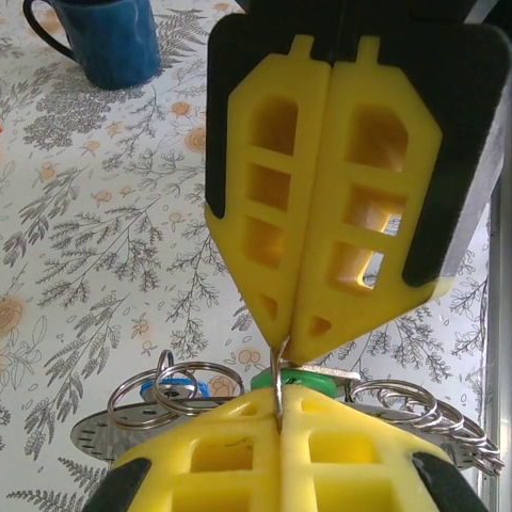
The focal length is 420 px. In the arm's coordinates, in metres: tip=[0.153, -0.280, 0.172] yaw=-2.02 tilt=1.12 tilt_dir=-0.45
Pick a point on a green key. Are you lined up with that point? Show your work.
Green key: pixel (304, 378)
Going straight down, the gripper lands at: (284, 505)
Error right in the picture ~ 0.006 m
Error up in the picture ~ 0.008 m
Picture right, in the arm's axes = (cos(yaw), sin(yaw)) = (cos(-2.02), sin(-2.02)) = (-0.434, -0.901)
Picture up, in the arm's axes = (-sin(yaw), cos(yaw)) = (0.901, -0.434)
Move = error right * picture right + error up * picture up = 0.006 * (-0.434, -0.901) + 0.008 * (0.901, -0.434) = (0.005, -0.009) m
Target = tip + move = (0.153, -0.280) + (0.005, -0.009) = (0.158, -0.289) m
Length of the move = sqrt(0.005**2 + (-0.009)**2) = 0.010 m
Lined up (within 0.02 m)? 0.010 < 0.02, so yes
